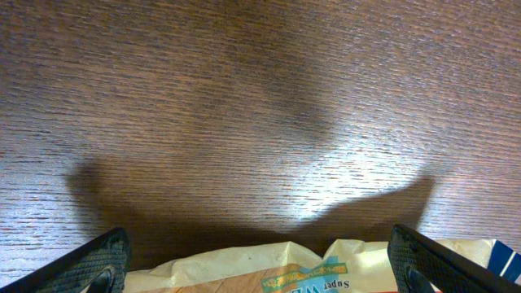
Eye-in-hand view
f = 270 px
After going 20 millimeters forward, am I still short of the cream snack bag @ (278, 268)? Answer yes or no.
no
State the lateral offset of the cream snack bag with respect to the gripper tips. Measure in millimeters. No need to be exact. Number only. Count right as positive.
8
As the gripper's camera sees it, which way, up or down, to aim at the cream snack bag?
down
